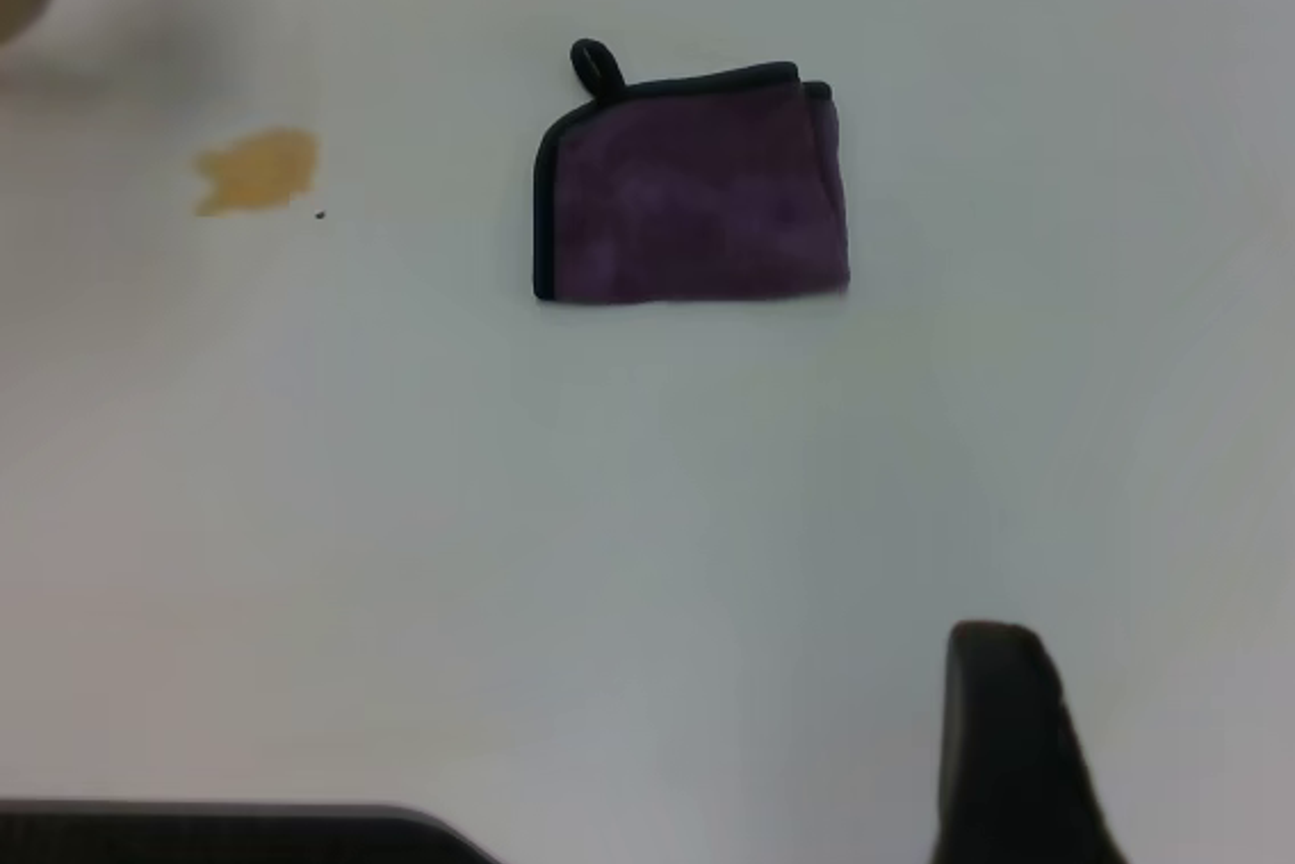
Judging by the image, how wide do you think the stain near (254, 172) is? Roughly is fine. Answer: 5 centimetres wide.
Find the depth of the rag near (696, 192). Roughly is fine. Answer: Depth: 57 centimetres.
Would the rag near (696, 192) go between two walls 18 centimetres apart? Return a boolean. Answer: True
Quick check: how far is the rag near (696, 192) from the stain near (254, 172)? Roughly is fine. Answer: Approximately 19 centimetres.
